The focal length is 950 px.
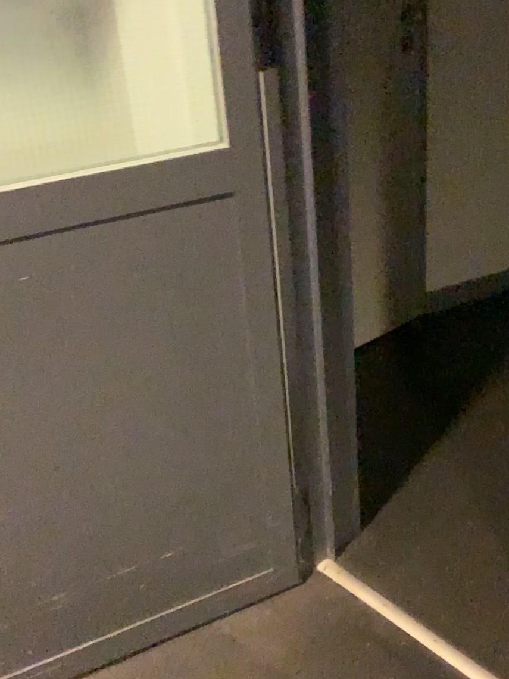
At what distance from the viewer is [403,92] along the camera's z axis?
291cm

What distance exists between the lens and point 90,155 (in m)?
1.57

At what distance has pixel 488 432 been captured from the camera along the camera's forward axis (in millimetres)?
2638

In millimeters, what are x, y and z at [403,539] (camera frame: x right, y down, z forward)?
(360, 484, 2269)

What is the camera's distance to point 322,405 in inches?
81.8

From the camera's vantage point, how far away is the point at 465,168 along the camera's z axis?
316 cm

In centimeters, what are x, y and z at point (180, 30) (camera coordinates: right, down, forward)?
(-12, -50, 157)

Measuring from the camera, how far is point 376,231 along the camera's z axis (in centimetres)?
308

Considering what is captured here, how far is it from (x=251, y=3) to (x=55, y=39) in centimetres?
36

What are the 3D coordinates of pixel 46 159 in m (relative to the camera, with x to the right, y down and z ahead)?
(-0.33, -0.28, 1.54)

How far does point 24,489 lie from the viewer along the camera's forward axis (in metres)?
1.75

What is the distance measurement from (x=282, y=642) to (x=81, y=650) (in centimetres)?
42

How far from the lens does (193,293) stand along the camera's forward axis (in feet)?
5.73

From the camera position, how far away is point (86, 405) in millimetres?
1737

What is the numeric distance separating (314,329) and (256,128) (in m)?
0.46

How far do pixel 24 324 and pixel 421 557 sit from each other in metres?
1.11

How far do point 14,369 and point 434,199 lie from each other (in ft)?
6.12

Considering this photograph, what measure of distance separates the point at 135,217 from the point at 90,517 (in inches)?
23.3
